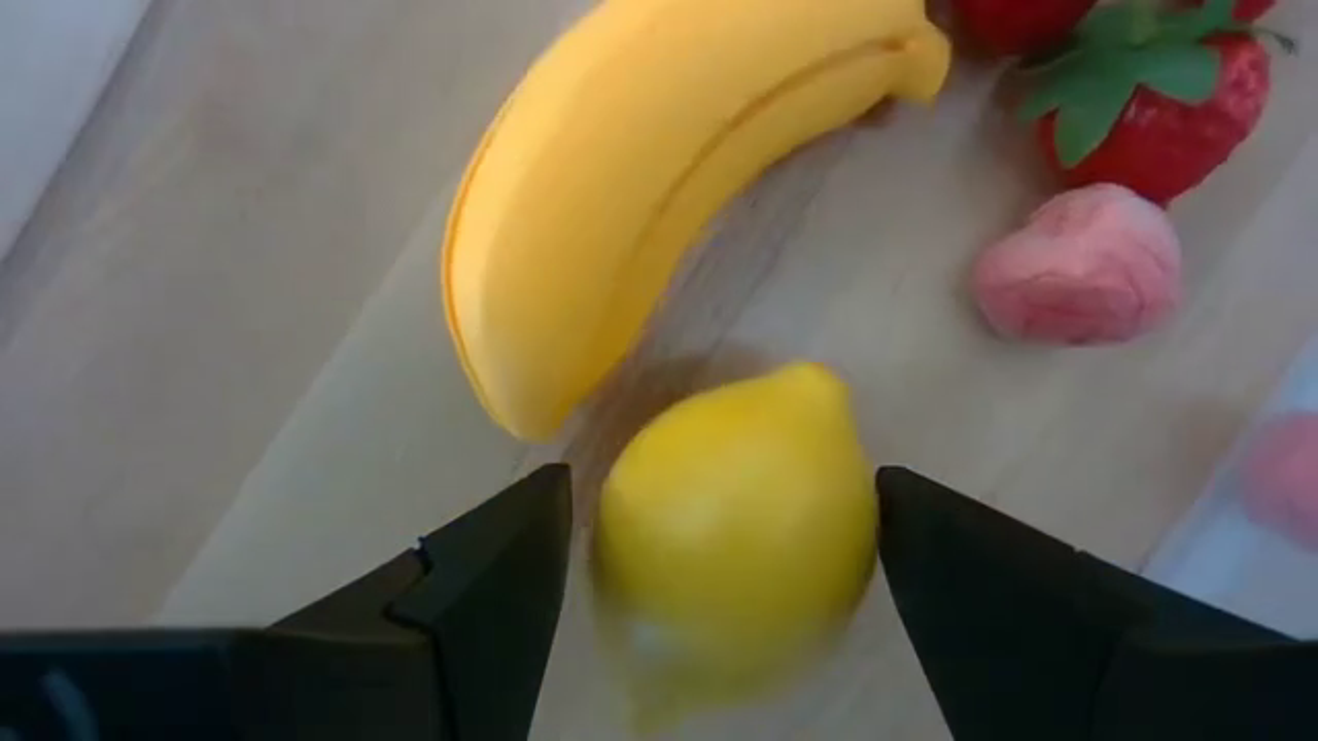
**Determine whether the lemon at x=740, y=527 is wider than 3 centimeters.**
Yes.

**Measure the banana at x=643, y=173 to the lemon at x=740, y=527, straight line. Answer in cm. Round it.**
Roughly 5 centimeters.

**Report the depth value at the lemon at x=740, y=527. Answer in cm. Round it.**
Roughly 9 centimeters.

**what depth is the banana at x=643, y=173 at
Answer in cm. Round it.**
Roughly 9 centimeters.

